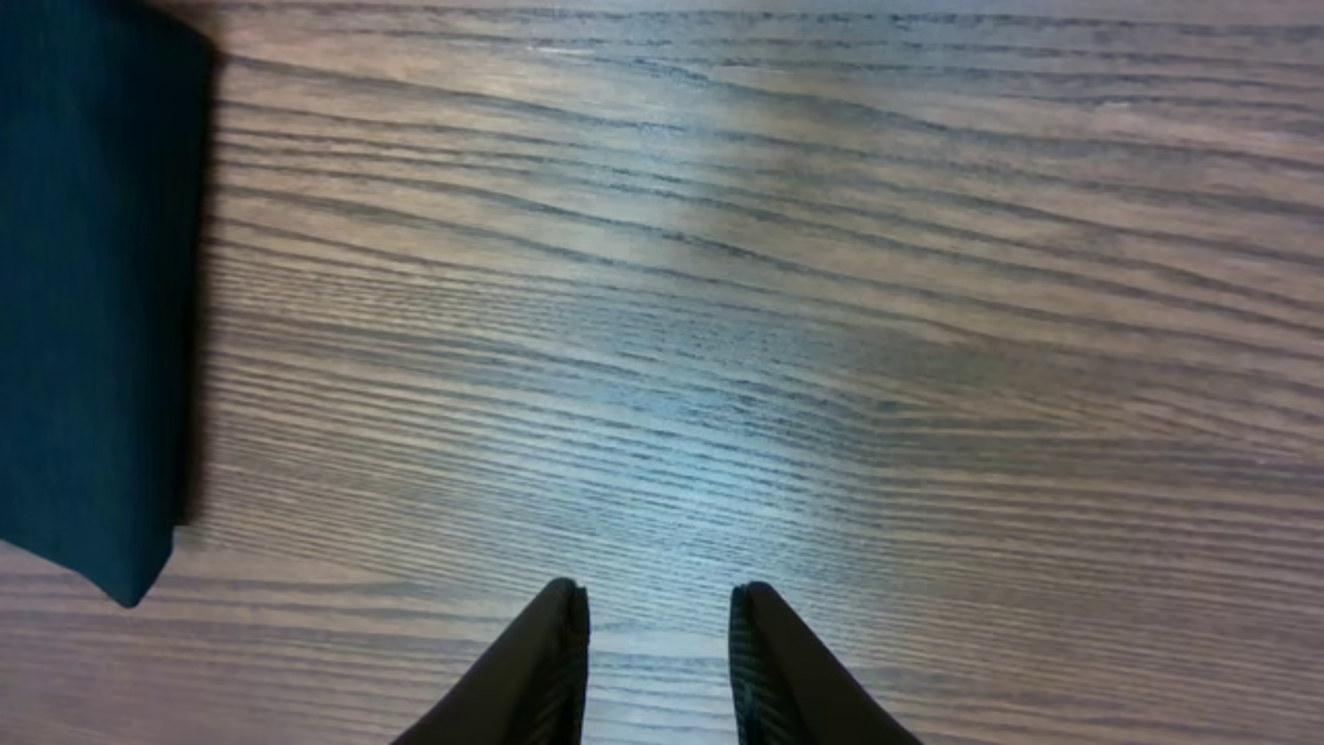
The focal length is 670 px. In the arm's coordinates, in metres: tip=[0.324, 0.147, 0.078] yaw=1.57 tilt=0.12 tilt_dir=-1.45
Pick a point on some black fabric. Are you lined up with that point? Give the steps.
Black fabric: pixel (104, 63)
Spot straight below the gripper: (699, 362)
Offset right in the image: about -0.136 m
Offset up in the image: about 0.070 m
Image right, in the arm's axes = (cos(yaw), sin(yaw)) = (cos(1.57), sin(1.57)) = (0.001, 1.000)
Image up, in the arm's axes = (-sin(yaw), cos(yaw)) = (-1.000, 0.001)
Move = offset right * image right + offset up * image up = -0.136 * (0.001, 1.000) + 0.070 * (-1.000, 0.001) = (-0.070, -0.136) m
New position = tip + move = (0.324, 0.147) + (-0.070, -0.136) = (0.254, 0.011) m
Length of the move = sqrt((-0.070)^2 + (-0.136)^2) = 0.153 m
Lined up (within 0.02 m)? 0.153 >= 0.02, so no
